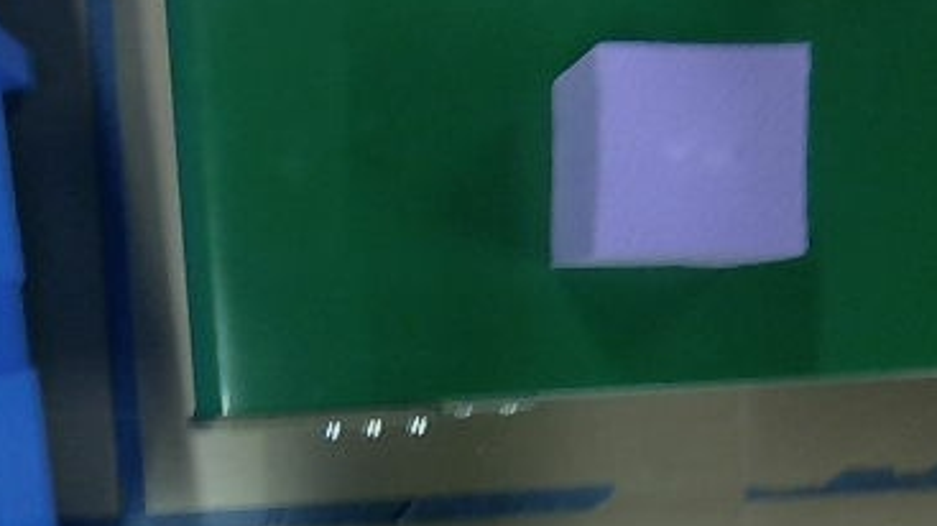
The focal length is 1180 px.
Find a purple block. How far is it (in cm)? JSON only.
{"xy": [682, 139], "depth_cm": 34.0}
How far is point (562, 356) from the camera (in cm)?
38.4
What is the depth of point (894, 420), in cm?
45.8
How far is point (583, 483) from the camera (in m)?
0.457
